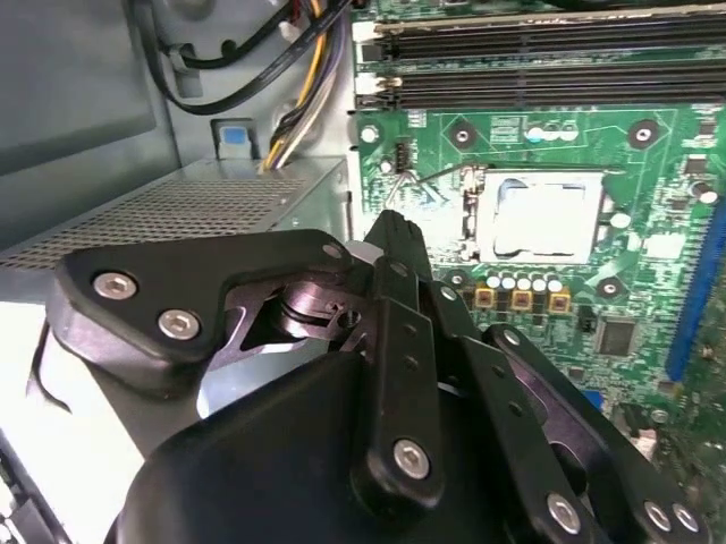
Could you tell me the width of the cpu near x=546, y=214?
5.4 cm
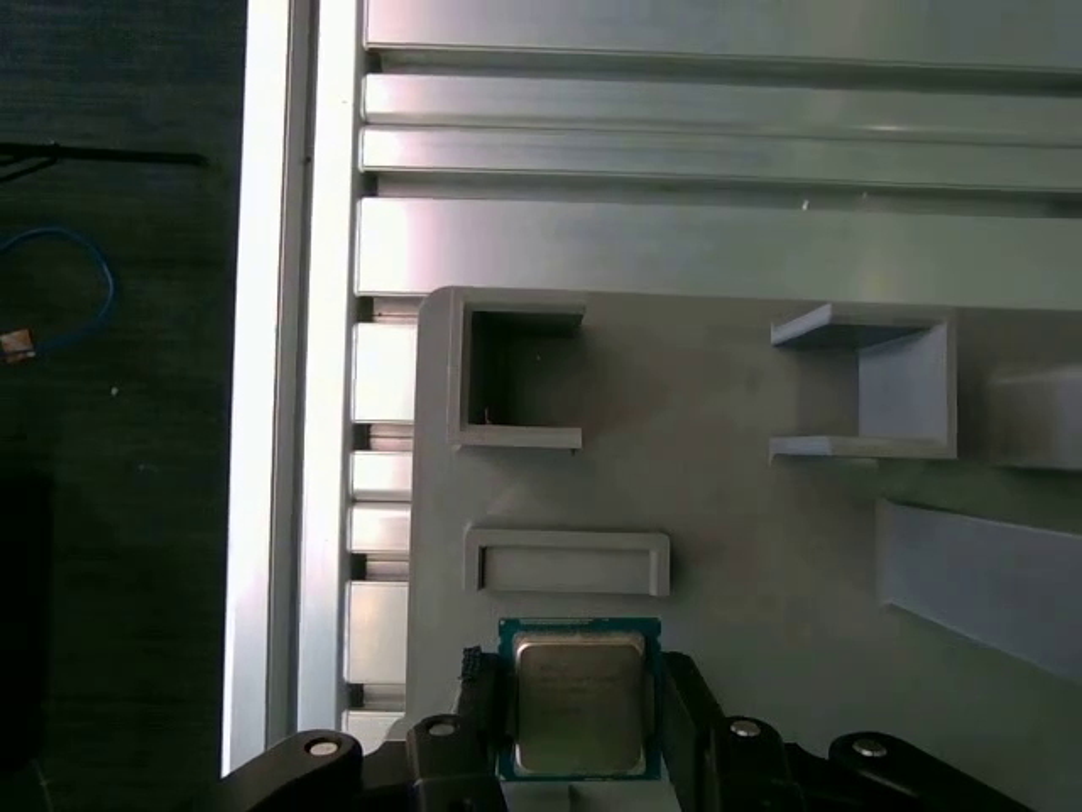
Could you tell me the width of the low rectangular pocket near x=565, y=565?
1.8 cm
